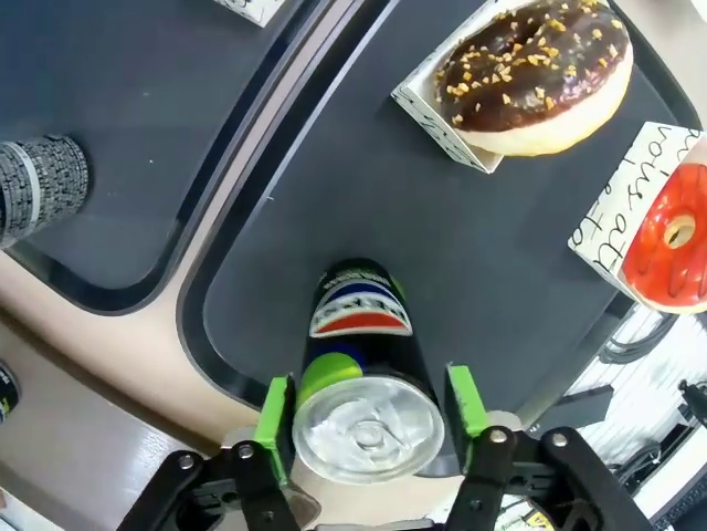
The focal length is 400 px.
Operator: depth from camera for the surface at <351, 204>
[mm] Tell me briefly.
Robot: Looks like 215 mm.
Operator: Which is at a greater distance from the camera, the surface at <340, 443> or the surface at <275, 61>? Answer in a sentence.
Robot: The surface at <275, 61> is further away.
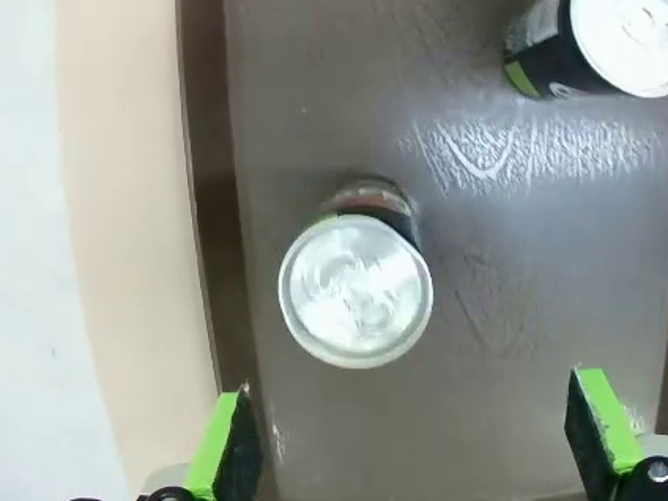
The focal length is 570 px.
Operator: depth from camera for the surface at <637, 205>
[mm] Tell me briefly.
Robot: Looks like 288 mm.
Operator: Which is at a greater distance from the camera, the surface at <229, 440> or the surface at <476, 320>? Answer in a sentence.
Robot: The surface at <476, 320> is further away.
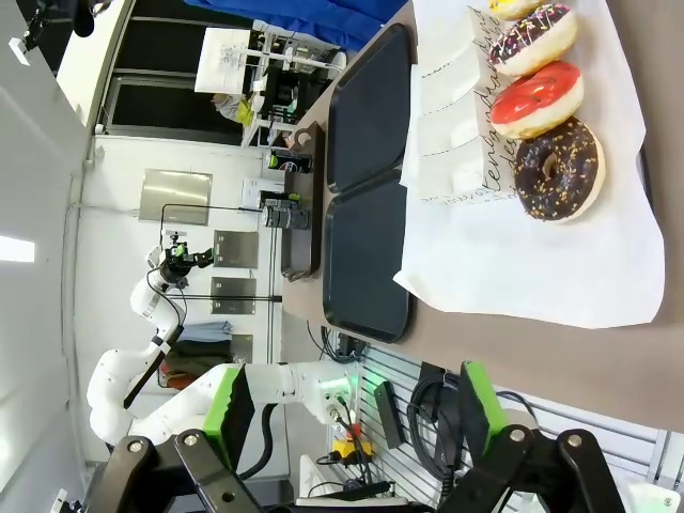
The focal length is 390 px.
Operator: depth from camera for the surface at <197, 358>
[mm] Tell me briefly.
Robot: Looks like 4072 mm.
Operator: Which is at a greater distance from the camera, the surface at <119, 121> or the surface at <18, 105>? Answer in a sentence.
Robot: The surface at <119, 121> is further away.
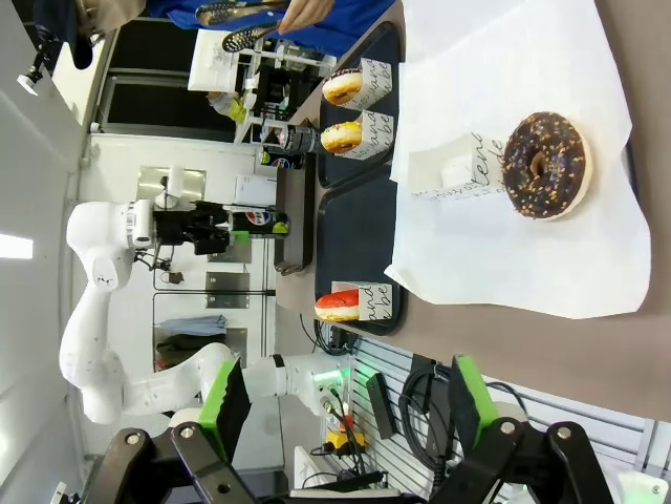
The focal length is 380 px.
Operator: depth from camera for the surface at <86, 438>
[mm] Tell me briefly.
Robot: Looks like 3446 mm.
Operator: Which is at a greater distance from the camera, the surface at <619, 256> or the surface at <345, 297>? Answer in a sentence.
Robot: The surface at <345, 297> is further away.
